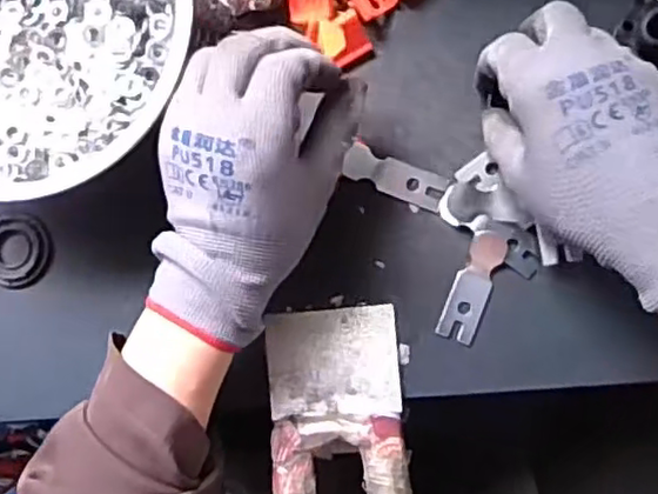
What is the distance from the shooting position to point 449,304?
1.410 feet

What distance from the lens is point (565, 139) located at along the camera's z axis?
13.60 inches

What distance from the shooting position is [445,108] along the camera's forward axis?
1.439 feet

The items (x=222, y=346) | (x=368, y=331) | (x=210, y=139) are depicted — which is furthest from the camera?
(x=368, y=331)

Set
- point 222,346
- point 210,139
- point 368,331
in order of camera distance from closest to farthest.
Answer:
1. point 210,139
2. point 222,346
3. point 368,331

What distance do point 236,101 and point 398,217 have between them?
0.448 feet

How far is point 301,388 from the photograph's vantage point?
1.402 ft

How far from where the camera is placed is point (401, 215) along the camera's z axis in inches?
17.17

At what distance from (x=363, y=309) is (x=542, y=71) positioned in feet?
0.524

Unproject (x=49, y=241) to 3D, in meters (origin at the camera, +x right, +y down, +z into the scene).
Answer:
(-0.167, -0.003, 0.450)

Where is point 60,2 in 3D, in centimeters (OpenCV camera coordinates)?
(-13.9, -12.5, 39.5)

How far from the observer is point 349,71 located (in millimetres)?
440

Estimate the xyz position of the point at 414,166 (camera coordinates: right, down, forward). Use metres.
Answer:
(0.049, -0.046, 0.438)

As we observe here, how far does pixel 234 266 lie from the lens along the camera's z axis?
13.89 inches

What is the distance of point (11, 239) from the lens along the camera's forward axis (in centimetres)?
45.3

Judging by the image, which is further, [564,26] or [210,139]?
[564,26]

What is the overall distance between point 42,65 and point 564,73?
259mm

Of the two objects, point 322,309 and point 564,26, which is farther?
point 322,309

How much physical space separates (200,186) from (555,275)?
0.673ft

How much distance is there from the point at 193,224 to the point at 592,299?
0.726 feet

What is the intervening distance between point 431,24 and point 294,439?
9.69 inches

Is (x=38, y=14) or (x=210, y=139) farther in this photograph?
(x=38, y=14)

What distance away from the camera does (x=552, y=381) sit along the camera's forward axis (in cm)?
42.8
